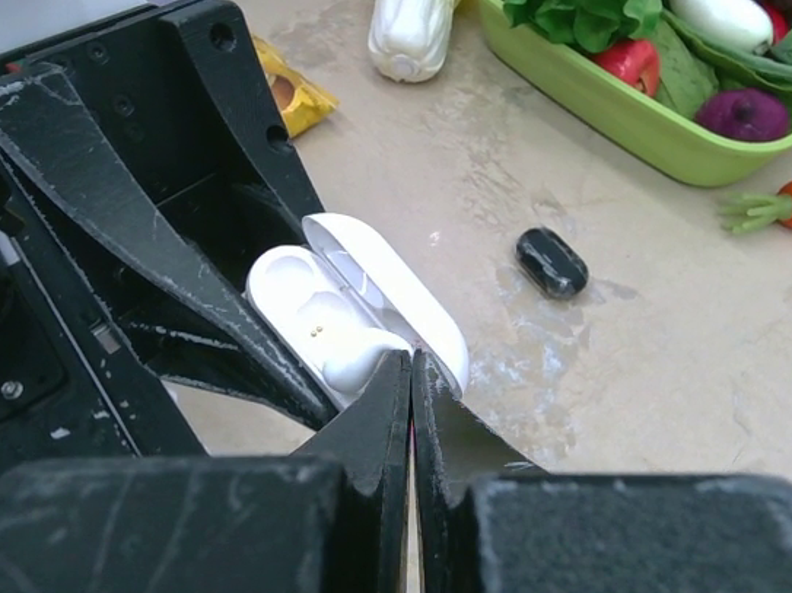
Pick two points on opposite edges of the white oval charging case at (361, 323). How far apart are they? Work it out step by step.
Physical size: about 3.8 cm
Endpoints: (309, 368), (416, 277)
Size in the image = sqrt((416 - 309)^2 + (368 - 277)^2) = 140 px
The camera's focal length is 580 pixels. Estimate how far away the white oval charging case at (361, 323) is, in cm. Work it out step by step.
Depth = focal length * physical size / size in the image = 580 * 3.8 / 140 = 15.7 cm
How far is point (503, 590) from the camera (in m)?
0.029
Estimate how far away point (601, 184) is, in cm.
52.4
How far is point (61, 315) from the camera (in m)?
0.457
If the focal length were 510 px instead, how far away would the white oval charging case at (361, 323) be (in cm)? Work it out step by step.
Depth = focal length * physical size / size in the image = 510 * 3.8 / 140 = 13.8 cm
